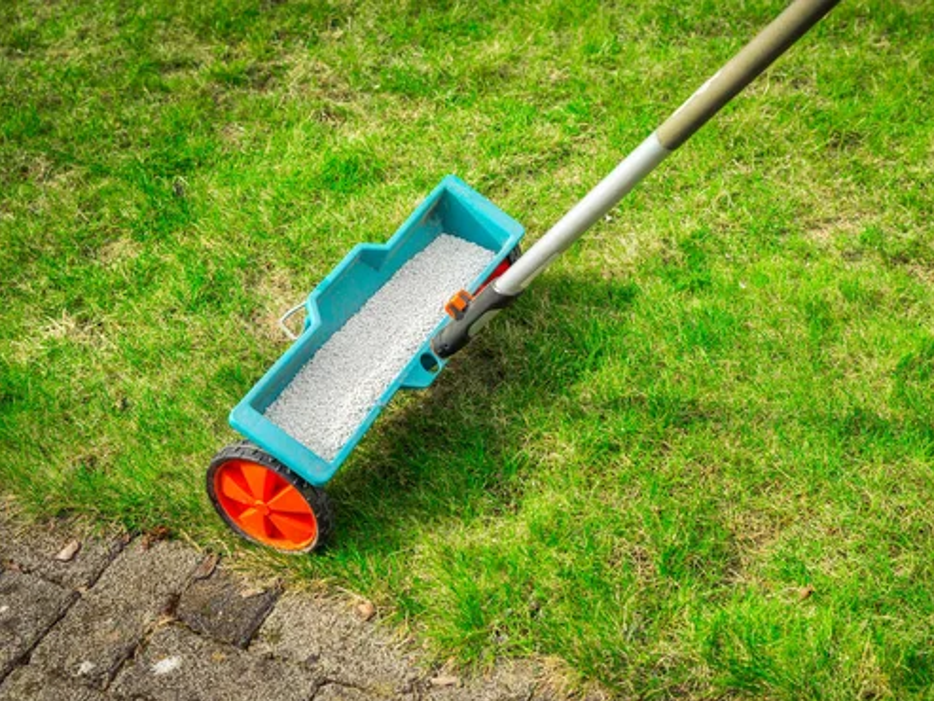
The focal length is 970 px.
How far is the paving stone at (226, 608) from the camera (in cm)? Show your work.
Opposite edges: (183, 592), (262, 623)
True span ≈ 25.6 cm
Span in pixels = sqrt((262 - 183)^2 + (623 - 592)^2) = 85 px
Depth = focal length * true span / span in pixels = 970 * 25.6 / 85 = 292.1 cm
